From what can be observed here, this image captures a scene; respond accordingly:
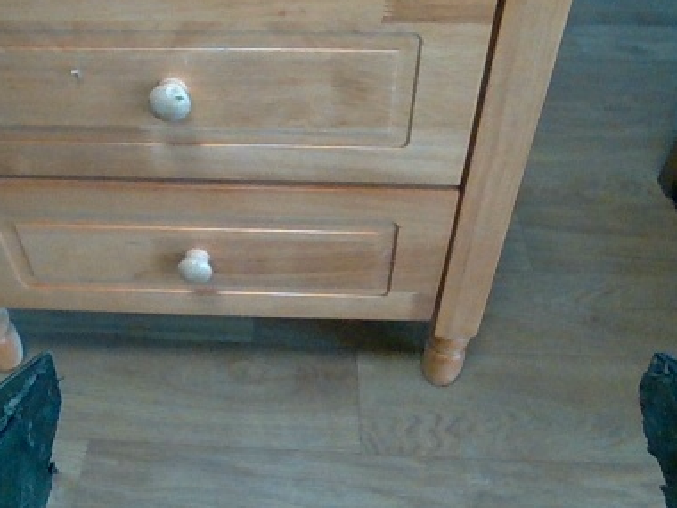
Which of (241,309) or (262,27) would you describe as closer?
(262,27)

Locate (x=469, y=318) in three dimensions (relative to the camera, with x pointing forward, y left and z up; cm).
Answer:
(59.4, -10.6, -5.2)

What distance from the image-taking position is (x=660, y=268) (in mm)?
789

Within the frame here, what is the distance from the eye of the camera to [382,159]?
46.4cm

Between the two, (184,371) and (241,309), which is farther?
(184,371)

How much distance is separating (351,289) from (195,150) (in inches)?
7.01

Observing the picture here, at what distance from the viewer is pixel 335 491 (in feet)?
1.973

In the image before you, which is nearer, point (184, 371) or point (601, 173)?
point (184, 371)

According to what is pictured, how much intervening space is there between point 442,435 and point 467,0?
15.47 inches

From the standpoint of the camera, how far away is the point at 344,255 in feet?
1.755

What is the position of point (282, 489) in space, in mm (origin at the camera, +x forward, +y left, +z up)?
(600, 48, -195)

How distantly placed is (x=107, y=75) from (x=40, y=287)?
0.749 ft

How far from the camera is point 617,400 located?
2.209 ft

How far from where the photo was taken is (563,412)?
66.2 centimetres

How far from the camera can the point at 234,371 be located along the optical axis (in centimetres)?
67.4

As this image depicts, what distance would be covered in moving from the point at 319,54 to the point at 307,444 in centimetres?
35.9

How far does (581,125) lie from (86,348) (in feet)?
2.256

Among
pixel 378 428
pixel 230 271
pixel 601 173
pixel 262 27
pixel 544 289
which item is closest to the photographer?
pixel 262 27

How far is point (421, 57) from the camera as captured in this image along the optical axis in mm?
408

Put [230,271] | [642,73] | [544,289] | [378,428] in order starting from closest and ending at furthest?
[230,271] < [378,428] < [544,289] < [642,73]

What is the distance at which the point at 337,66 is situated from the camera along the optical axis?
0.411 metres

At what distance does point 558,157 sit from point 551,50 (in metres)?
0.529

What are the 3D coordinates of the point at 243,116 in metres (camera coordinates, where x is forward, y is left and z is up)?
(0.436, 0.060, 0.086)
